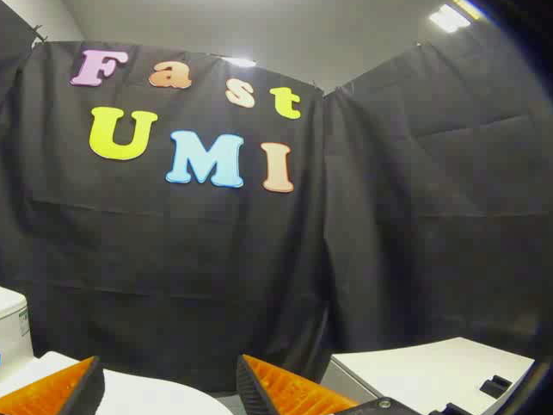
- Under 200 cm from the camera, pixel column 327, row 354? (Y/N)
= Y.
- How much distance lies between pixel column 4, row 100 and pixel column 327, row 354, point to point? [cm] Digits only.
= 213.3
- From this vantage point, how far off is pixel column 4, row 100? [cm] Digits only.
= 83.0
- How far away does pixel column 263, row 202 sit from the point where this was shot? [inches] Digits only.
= 56.1
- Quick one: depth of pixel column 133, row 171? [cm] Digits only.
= 115.8
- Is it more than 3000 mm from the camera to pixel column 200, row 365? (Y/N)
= N.
